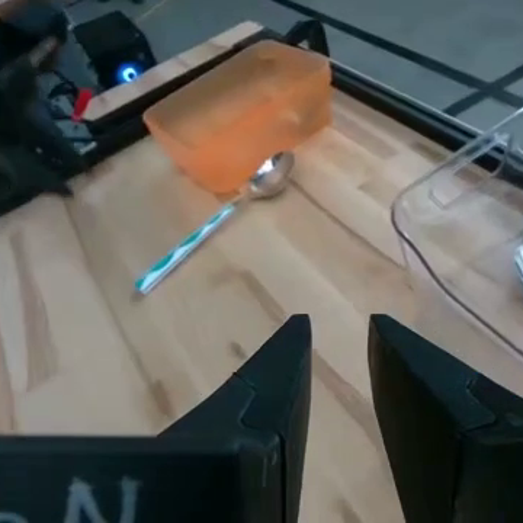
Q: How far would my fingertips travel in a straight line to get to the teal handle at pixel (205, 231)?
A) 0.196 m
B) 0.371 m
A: B)
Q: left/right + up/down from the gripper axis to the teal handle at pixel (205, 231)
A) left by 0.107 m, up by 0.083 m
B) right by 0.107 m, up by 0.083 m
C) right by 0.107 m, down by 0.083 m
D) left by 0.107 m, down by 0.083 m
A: D)
